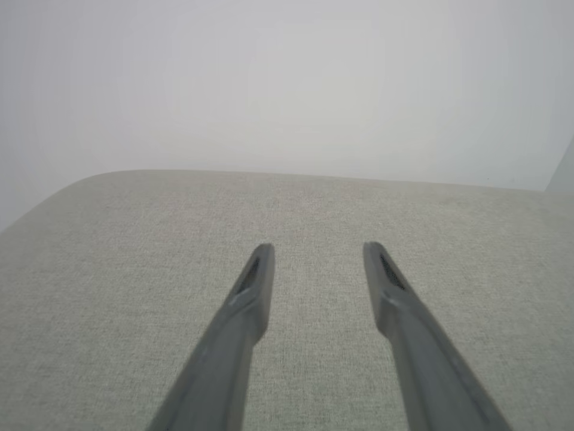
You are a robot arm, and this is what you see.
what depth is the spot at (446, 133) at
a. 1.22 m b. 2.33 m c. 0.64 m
c.

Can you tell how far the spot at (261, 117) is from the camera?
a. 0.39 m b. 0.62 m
b.

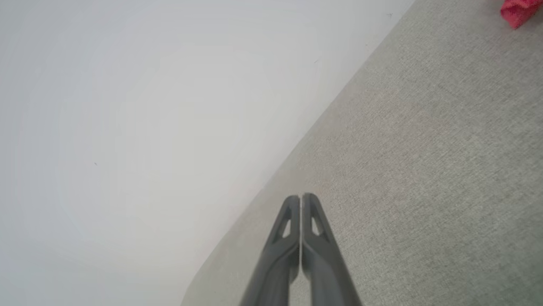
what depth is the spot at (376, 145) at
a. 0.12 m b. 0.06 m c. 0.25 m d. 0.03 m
c.

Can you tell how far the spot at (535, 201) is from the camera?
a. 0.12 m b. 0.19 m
a.

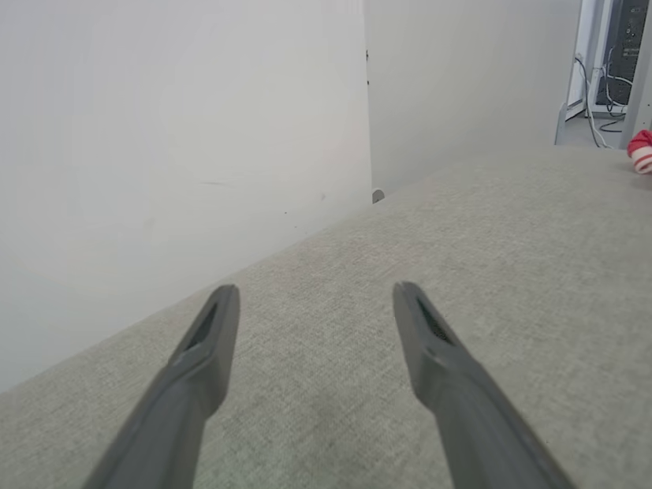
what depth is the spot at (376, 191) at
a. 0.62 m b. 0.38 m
a.

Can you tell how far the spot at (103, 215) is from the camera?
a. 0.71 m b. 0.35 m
b.

